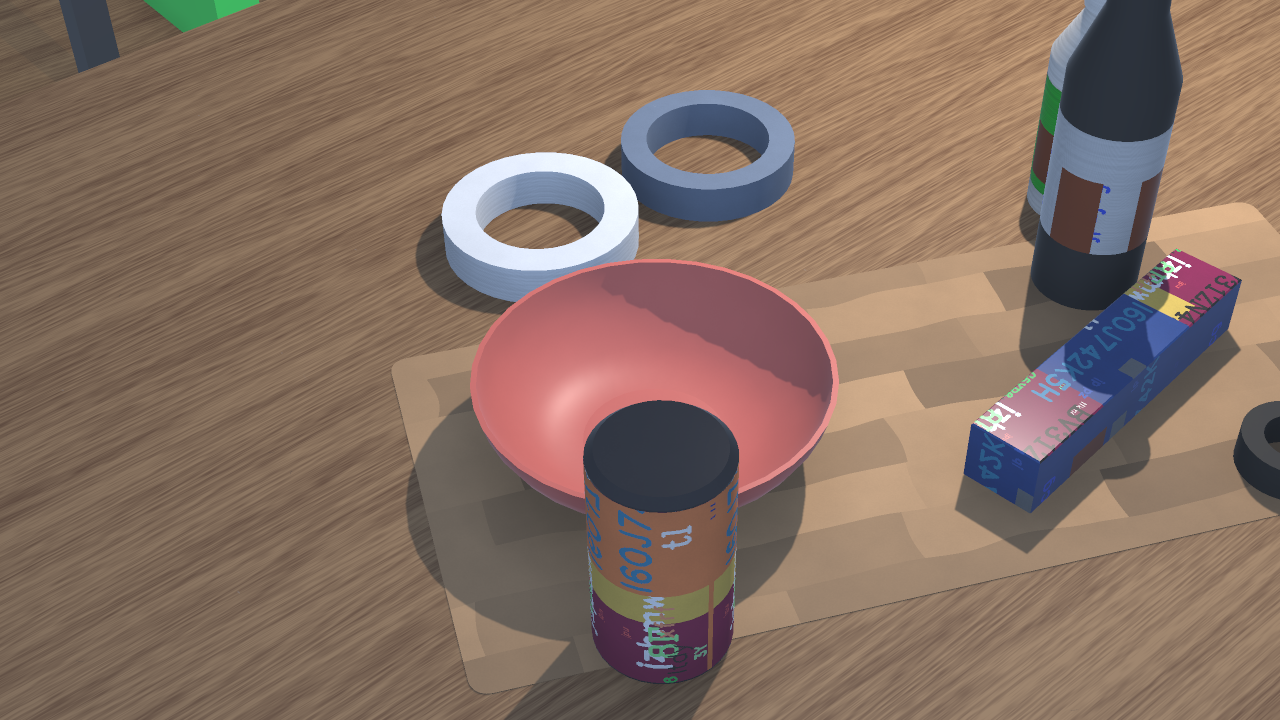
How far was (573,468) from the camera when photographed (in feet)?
2.899

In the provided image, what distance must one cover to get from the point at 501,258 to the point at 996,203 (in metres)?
0.307

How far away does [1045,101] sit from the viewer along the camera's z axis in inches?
39.64

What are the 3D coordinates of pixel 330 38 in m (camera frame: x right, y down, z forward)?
(-0.216, -0.225, 1.208)

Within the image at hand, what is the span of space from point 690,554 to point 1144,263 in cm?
41.6

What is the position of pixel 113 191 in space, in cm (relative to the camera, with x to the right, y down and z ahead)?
(-32.8, -10.5, 107.7)

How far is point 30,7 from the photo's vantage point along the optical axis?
292.3 cm

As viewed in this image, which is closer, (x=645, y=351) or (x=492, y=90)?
(x=645, y=351)

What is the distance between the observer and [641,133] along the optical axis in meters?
1.074

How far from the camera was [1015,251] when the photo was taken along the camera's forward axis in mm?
1019

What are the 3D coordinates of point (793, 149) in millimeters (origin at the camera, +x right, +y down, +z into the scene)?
(94, -129, 1061)

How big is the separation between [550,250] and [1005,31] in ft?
1.340

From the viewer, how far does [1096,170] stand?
3.009 ft

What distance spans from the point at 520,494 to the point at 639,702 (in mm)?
143

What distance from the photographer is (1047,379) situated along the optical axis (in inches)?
34.72

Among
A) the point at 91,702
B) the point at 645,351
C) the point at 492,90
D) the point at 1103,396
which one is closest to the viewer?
the point at 91,702

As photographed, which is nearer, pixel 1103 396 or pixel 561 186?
pixel 1103 396

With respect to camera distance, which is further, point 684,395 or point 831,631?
point 684,395

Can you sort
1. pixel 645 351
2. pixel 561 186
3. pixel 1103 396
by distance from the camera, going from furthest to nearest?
pixel 561 186, pixel 645 351, pixel 1103 396

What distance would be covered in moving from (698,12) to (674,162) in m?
0.184

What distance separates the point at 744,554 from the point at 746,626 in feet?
0.148

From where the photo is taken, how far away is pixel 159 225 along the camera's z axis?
1.050 metres

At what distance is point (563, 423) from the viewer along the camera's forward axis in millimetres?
908
